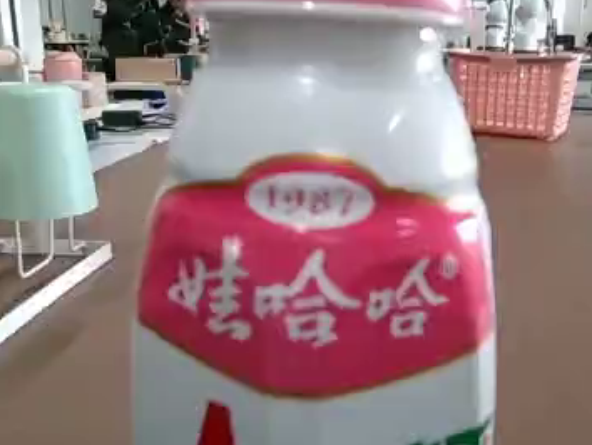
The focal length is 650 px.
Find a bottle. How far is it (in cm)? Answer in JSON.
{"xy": [313, 332], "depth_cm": 7.3}
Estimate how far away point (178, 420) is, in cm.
8.1
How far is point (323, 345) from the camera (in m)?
0.074
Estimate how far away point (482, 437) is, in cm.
9.1
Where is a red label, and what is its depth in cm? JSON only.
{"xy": [310, 278], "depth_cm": 7.3}
